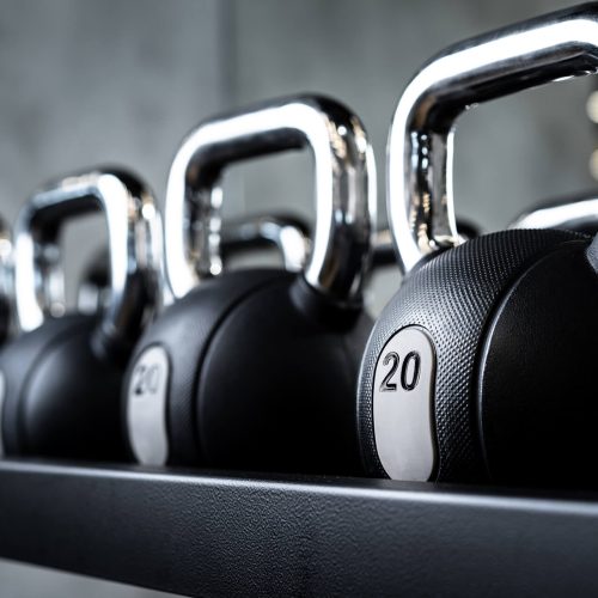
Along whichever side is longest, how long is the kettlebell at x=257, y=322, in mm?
257 mm

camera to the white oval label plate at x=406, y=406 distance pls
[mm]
994 mm

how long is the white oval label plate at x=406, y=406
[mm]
87 mm

